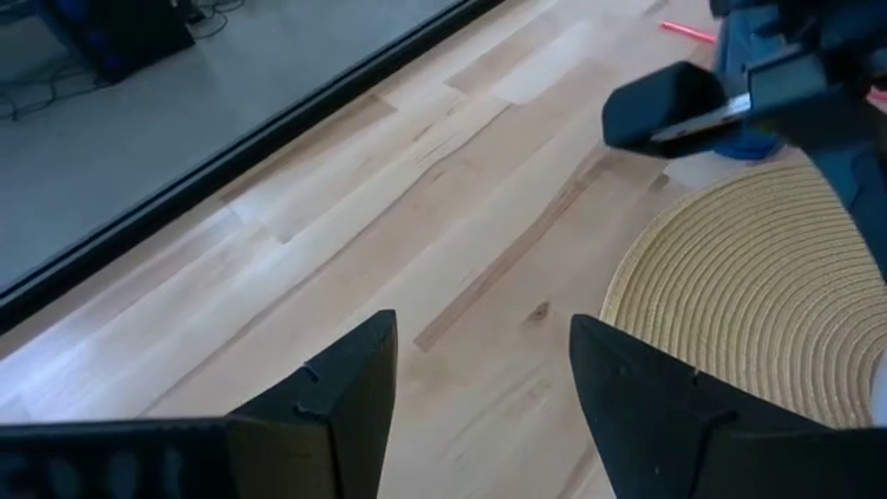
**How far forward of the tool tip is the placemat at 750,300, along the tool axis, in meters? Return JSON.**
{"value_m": 0.152}

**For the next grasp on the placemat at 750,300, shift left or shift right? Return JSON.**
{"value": "right"}

